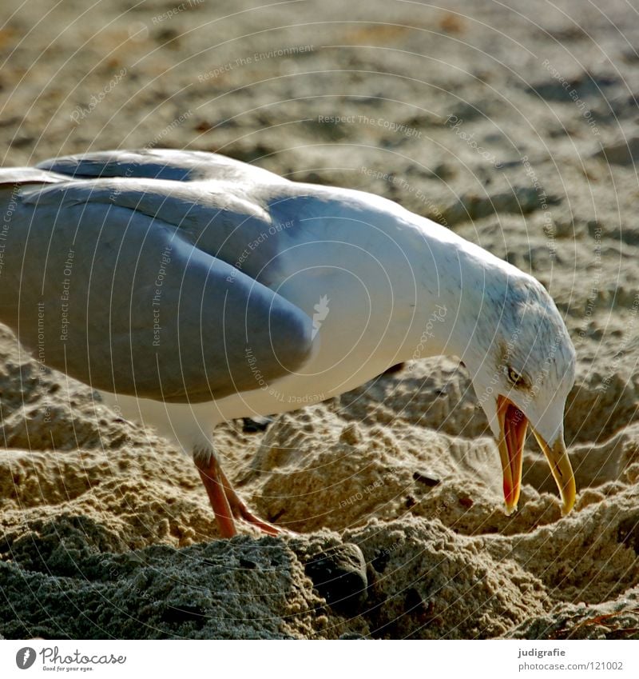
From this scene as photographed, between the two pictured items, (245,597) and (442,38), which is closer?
(245,597)

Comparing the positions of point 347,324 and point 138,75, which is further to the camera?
point 138,75

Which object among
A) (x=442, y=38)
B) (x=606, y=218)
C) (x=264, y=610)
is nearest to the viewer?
(x=264, y=610)

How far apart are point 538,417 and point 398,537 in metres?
0.62

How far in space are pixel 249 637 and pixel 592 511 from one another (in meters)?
1.36

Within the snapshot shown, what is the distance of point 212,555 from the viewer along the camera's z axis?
11.1ft

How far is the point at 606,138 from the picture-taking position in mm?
5973

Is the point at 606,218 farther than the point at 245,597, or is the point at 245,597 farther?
the point at 606,218

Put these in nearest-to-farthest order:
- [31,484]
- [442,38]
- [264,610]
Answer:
[264,610]
[31,484]
[442,38]

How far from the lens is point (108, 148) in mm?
6184

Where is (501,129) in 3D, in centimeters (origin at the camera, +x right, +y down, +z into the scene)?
(105, -121, 614)

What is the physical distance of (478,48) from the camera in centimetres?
663

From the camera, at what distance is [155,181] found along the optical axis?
3.84 metres

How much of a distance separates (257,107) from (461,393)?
2.66 meters

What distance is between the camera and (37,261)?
12.2ft

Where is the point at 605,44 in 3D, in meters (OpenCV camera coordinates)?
(1.73, -1.78, 6.45)

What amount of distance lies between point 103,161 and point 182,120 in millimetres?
2362

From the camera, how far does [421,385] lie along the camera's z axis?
4711 mm

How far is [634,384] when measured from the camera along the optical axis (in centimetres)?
441

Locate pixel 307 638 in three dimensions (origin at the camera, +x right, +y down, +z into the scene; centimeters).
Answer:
(-3, 88, 314)

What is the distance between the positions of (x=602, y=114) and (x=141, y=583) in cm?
409

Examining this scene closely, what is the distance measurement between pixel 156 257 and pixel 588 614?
1780 mm

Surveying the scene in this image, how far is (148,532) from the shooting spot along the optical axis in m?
3.92
